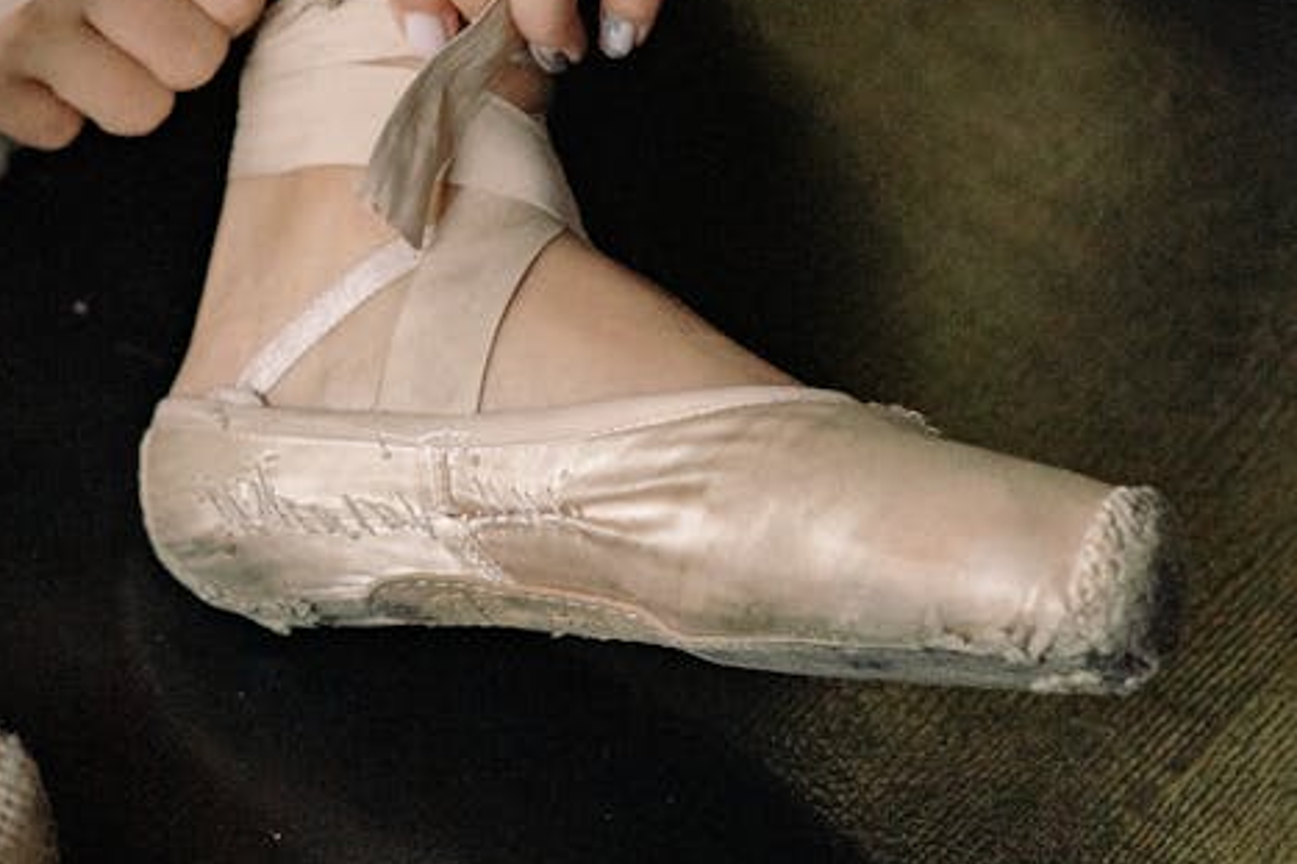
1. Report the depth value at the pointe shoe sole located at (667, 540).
4 ft.
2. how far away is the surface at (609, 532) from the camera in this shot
4 ft.
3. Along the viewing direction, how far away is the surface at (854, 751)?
4 ft.
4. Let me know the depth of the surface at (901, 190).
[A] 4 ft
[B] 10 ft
A
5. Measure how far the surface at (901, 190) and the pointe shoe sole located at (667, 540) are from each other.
1 ft.
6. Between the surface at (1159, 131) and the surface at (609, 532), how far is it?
1 ft.
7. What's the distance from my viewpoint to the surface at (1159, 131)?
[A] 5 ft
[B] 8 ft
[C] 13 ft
A
